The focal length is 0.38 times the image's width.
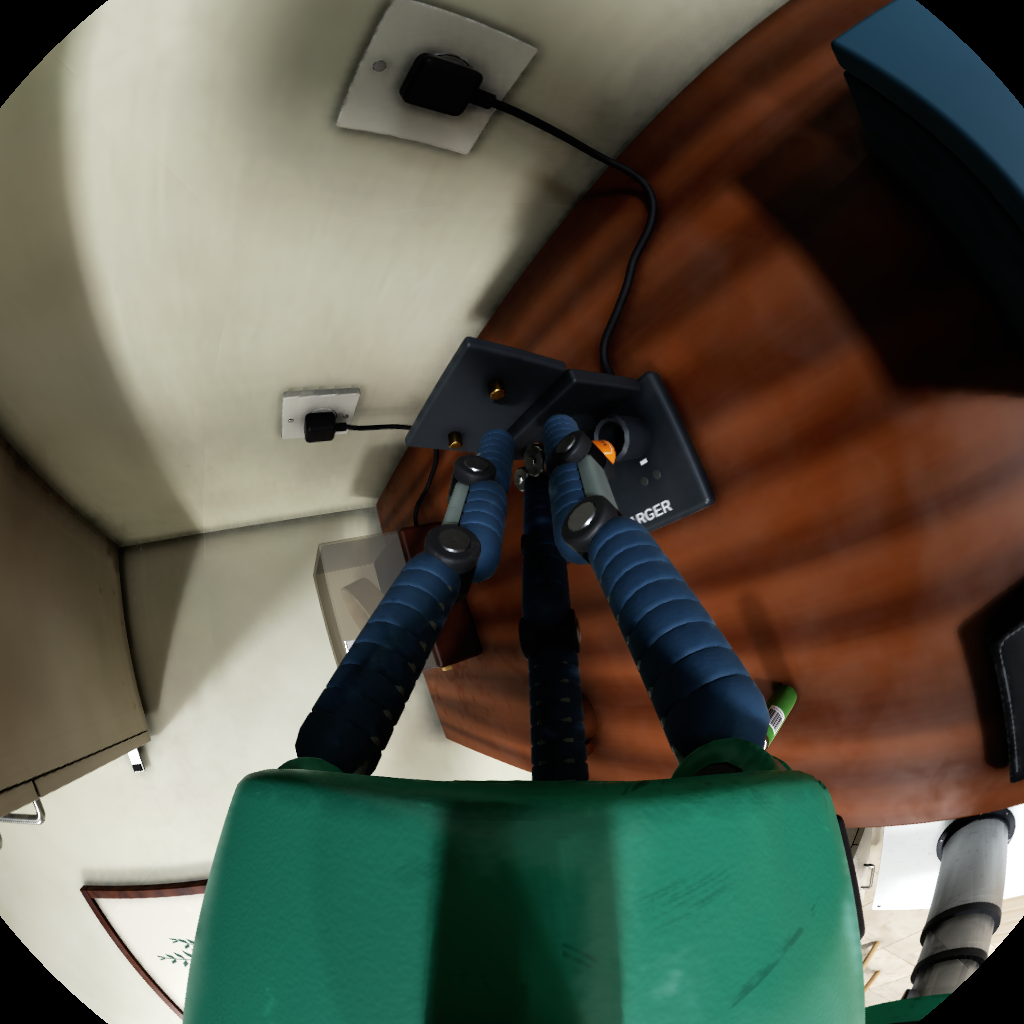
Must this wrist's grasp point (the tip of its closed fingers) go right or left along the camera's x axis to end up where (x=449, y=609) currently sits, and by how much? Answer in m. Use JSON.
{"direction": "left", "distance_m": 0.024}

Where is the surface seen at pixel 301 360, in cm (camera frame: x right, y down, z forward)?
(-19.3, -13.9, 30.7)

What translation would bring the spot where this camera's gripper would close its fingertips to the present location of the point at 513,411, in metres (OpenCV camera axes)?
(-0.008, -0.035, 0.042)

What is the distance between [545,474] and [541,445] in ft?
0.041

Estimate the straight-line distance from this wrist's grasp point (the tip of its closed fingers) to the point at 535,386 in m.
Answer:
0.049

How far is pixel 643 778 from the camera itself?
0.258 meters

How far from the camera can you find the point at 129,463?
0.987 ft

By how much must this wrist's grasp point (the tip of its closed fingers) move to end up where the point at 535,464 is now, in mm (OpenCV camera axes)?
(1, -1, 3)

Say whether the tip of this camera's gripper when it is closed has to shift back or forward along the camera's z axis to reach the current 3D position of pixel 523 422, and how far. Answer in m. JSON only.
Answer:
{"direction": "forward", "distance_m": 0.051}

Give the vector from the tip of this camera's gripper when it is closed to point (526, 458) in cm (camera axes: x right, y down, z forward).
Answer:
(-0.2, -0.4, 0.7)

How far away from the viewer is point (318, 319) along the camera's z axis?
27.0 centimetres

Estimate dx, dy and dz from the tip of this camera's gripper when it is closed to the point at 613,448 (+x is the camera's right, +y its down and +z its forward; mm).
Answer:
(42, -12, 24)

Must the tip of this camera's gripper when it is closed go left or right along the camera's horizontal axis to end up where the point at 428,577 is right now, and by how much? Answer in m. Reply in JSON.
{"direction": "left", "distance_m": 0.028}

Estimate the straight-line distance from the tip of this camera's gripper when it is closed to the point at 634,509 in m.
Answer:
0.094

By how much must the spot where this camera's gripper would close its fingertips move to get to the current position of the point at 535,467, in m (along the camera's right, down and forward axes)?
(0.001, 0.000, 0.003)

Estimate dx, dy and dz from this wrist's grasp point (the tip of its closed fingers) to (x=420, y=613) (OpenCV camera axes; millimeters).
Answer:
(-29, 42, -83)

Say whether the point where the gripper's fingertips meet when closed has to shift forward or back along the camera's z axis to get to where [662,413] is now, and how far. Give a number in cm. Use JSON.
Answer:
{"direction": "forward", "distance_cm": 3.8}

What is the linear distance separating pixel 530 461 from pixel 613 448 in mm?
48

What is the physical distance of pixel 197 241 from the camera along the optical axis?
15.0cm
